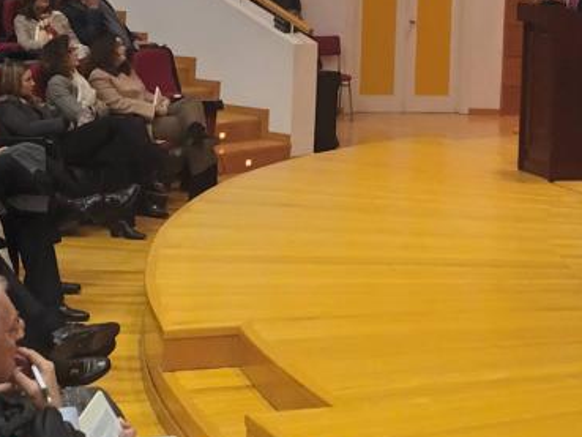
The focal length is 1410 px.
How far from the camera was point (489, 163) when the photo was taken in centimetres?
756

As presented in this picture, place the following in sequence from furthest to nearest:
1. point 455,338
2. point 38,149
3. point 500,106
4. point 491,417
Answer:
point 500,106 > point 38,149 > point 455,338 > point 491,417

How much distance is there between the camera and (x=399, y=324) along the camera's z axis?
169 inches

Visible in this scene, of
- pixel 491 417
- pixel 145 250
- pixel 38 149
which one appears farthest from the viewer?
pixel 145 250

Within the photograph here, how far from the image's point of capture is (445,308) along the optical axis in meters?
4.50

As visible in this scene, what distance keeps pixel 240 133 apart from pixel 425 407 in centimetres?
562

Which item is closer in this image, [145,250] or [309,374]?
[309,374]

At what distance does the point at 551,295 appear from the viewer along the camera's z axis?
4.66 meters

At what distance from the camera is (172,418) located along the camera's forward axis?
406 cm

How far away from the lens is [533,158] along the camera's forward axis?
23.0 ft

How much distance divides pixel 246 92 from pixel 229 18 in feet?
1.68

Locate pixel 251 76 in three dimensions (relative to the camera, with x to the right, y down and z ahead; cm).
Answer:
(-26, -95, 942)

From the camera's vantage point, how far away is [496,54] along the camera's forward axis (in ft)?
38.8

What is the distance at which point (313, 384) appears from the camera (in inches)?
146

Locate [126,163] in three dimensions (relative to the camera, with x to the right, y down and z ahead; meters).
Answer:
(-0.77, -0.26, 6.63)

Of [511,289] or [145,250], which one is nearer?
[511,289]

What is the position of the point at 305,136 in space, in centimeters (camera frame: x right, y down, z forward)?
(9, -54, 936)

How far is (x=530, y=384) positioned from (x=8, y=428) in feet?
6.01

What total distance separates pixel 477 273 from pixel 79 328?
1.68 m

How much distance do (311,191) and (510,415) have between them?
319 centimetres

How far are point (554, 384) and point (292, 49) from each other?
19.0 ft

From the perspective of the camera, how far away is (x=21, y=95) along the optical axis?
610cm

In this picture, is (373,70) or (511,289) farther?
(373,70)
